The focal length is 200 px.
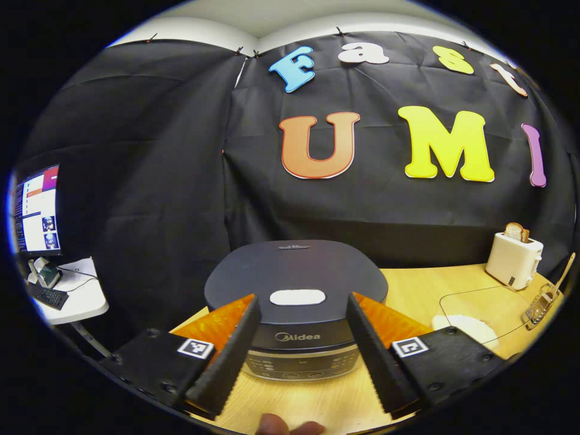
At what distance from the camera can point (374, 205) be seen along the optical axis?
1.826ft

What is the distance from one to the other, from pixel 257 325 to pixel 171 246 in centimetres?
70.7

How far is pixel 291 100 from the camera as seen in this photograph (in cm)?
68.8

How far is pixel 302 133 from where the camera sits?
66.9cm

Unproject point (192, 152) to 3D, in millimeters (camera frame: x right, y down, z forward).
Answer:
(-415, -306, 688)

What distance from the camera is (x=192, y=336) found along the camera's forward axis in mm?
76

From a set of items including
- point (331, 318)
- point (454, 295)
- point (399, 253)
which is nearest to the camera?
point (331, 318)

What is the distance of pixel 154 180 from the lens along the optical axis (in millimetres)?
595

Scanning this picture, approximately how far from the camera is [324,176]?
626 millimetres

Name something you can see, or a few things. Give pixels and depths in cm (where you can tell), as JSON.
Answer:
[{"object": "cream-coloured toaster", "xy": [513, 261]}, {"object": "small white side table", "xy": [79, 296]}, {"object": "metal wire chopstick holder", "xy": [538, 307]}, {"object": "black keyboard", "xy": [48, 296]}, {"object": "lit computer monitor", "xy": [37, 210]}, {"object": "pale wooden table", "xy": [422, 290], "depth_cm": 38.9}]

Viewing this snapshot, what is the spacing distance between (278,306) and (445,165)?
24.71 inches

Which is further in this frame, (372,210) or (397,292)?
(372,210)

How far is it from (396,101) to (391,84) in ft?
0.32

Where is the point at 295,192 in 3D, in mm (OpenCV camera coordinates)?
(19, -99, 661)

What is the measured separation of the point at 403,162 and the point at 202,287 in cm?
96.4

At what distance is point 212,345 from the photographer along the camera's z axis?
6.5 centimetres

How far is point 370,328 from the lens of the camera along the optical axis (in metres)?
0.08

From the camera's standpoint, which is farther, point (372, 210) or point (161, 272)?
point (161, 272)
